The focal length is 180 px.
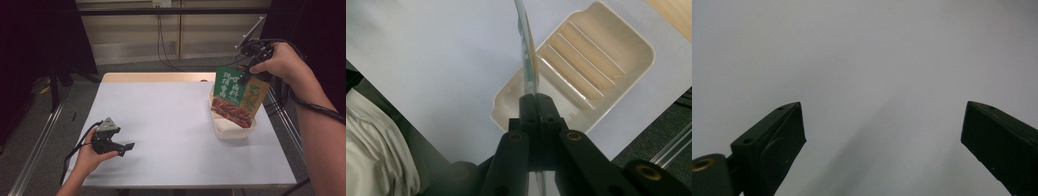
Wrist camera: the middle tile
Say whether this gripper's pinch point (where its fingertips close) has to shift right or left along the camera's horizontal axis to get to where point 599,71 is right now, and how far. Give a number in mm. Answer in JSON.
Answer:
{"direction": "right", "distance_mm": 124}

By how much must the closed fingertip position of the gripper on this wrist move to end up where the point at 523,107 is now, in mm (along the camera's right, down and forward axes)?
(-6, -1, -4)

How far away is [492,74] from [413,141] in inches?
13.01

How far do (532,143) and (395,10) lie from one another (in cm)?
43.5

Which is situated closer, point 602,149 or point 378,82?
point 602,149

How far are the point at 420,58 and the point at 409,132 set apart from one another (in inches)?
9.73

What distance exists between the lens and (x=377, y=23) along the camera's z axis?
372mm

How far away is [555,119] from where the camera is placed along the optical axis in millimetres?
87

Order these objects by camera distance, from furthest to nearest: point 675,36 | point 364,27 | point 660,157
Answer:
1. point 660,157
2. point 364,27
3. point 675,36

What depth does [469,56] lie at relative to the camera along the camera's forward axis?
1.175ft

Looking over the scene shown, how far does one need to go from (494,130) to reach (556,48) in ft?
0.653

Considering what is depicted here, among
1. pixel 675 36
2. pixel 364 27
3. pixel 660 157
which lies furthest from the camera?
pixel 660 157

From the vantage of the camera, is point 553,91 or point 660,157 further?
point 660,157

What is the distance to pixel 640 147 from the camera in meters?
0.970

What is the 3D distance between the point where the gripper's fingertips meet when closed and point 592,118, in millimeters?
197

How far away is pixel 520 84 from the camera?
348 millimetres

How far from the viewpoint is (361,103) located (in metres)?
0.481

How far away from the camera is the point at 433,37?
1.188 ft

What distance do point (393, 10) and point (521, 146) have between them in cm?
44.3

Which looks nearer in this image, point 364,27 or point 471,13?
point 471,13

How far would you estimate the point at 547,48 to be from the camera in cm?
30.8

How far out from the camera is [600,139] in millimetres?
345

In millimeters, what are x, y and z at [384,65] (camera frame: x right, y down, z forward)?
(-287, -70, 377)

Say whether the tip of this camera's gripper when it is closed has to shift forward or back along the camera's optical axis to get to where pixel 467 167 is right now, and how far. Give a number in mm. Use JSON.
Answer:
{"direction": "back", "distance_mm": 52}

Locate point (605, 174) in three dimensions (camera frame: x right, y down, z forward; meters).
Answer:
(0.026, 0.023, 0.054)

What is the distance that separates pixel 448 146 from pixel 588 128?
28.4cm

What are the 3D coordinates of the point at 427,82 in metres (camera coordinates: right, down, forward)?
(-0.192, -0.033, 0.370)
